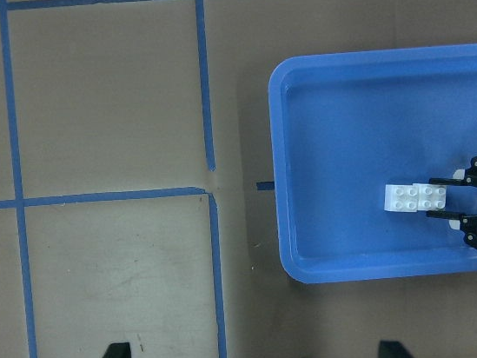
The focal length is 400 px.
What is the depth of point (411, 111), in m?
0.50
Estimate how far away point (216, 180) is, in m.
0.50
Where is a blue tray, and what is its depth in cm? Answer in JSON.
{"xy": [365, 121], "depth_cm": 49.7}
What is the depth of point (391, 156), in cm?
49.9
